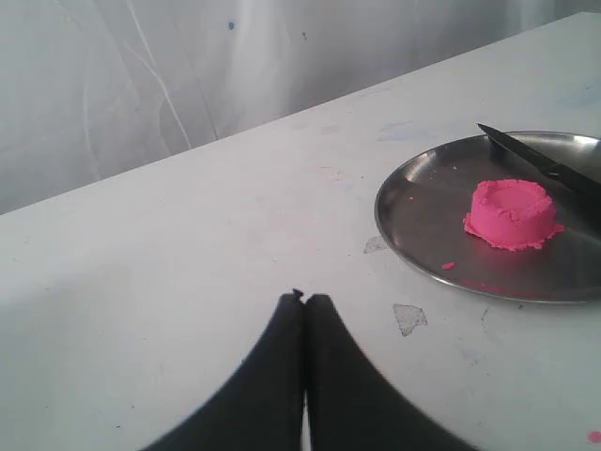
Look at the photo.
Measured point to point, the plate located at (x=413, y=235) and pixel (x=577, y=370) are 167mm apart.
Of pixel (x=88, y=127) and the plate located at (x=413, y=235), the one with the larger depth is pixel (x=88, y=127).
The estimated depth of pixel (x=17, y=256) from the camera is 547mm.
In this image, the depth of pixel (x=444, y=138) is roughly 567mm.
